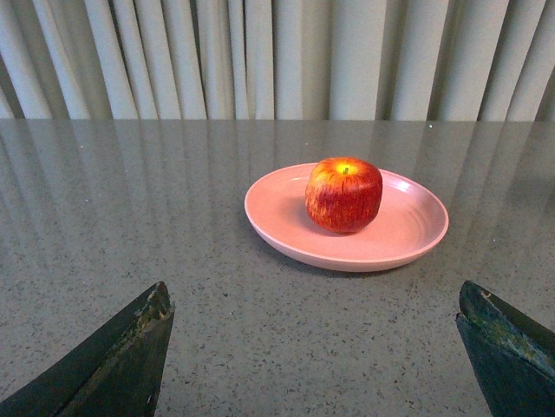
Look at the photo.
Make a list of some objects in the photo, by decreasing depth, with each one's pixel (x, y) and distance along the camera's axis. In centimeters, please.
- white curtain: [420, 60], 65.6 cm
- pink plate: [410, 221], 34.8 cm
- red apple: [343, 195], 29.4 cm

